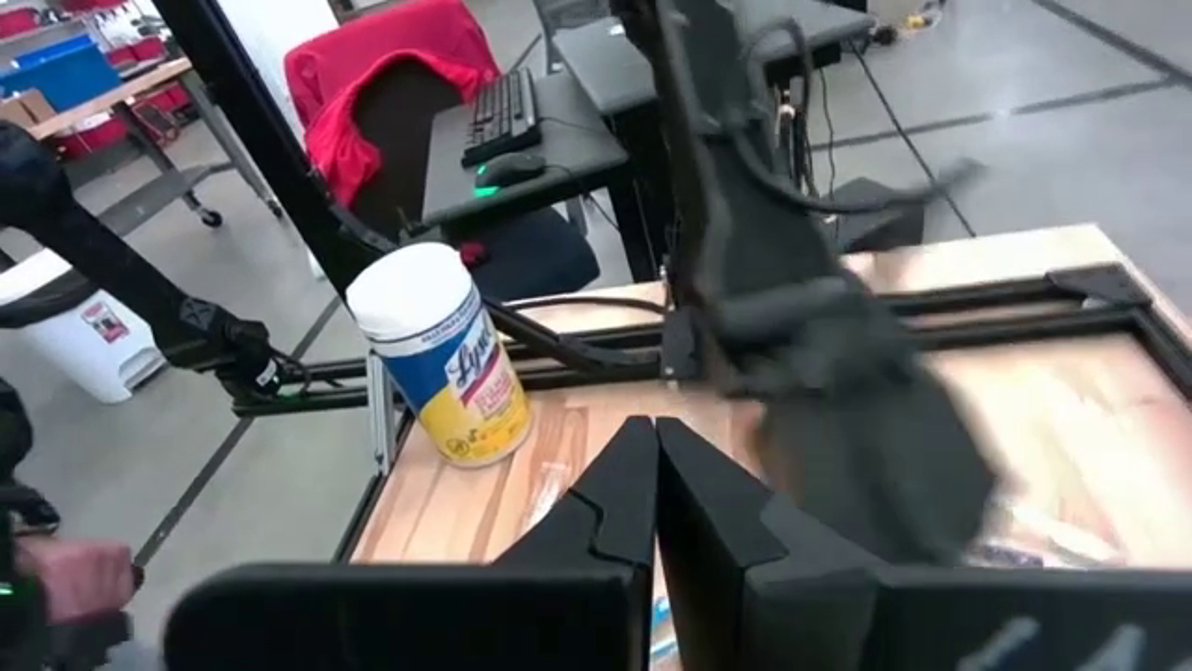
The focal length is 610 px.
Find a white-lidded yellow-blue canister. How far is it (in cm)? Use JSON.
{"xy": [416, 306], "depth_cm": 51.4}
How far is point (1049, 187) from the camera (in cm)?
212.4
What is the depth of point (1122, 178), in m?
2.059
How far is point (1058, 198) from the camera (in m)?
2.069
